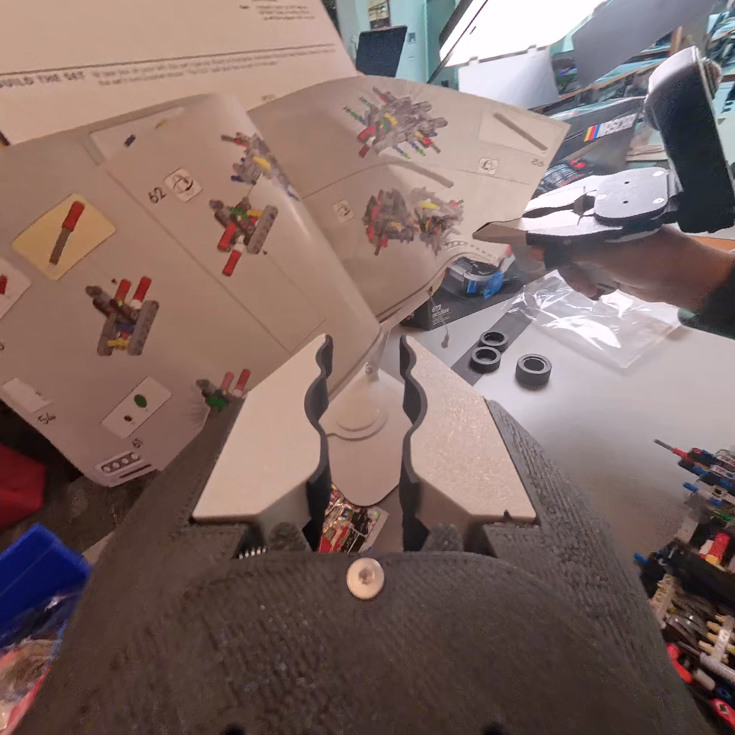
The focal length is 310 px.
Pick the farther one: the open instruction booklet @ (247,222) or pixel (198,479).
The open instruction booklet @ (247,222)
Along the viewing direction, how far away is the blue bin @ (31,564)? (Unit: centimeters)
About 27.0 centimeters
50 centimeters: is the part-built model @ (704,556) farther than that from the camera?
No
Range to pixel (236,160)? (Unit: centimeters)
About 19.0 centimeters
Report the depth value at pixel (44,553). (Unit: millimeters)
About 275 millimeters
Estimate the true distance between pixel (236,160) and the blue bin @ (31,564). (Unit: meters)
About 0.377 meters
